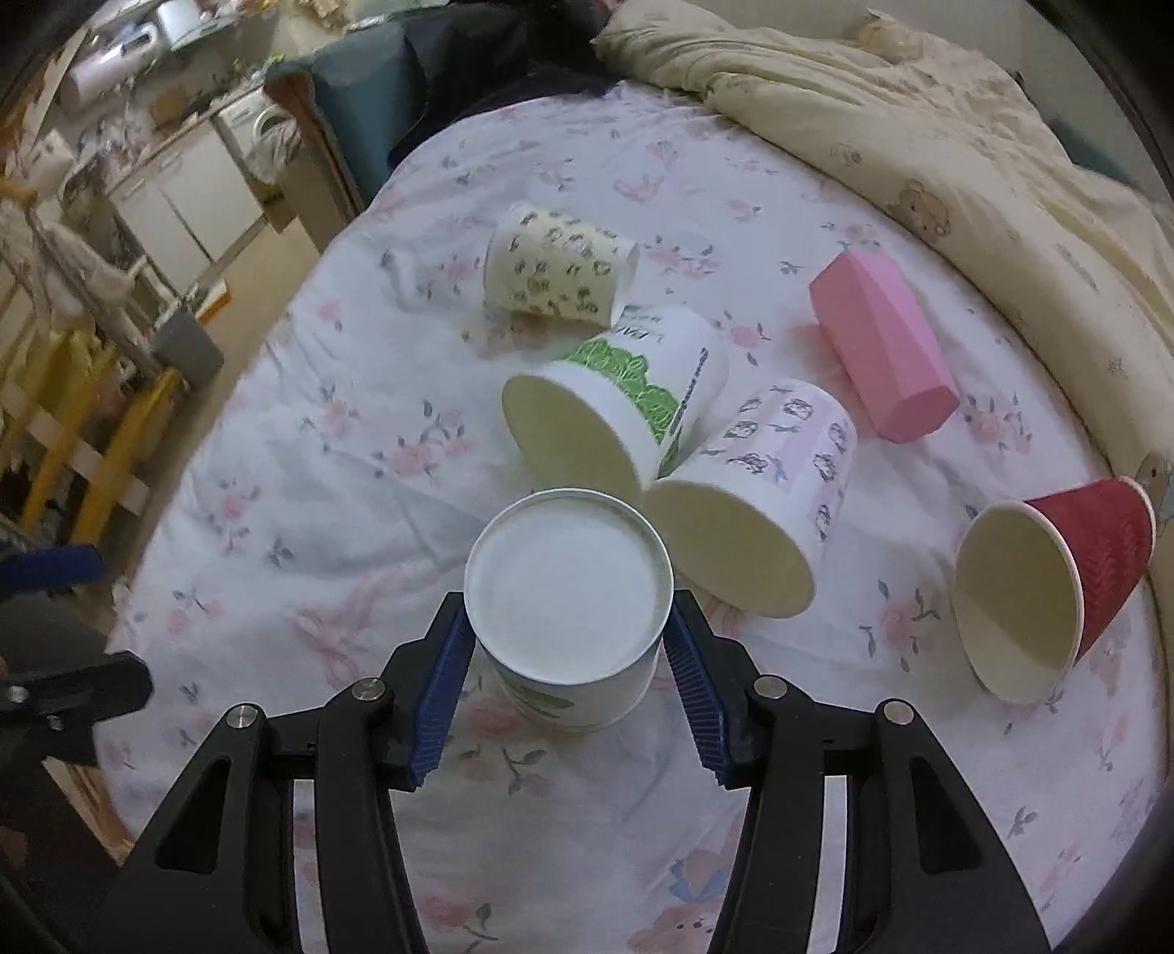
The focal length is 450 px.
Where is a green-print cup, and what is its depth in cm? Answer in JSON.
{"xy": [624, 397], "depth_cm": 14.7}
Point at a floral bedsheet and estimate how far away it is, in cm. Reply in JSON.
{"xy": [294, 478], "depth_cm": 22.6}
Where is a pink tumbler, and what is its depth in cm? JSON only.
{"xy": [881, 346], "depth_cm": 17.3}
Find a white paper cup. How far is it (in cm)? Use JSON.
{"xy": [569, 595], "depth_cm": 11.0}
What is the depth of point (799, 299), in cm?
24.8
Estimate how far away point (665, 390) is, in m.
0.16
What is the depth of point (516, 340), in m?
0.25
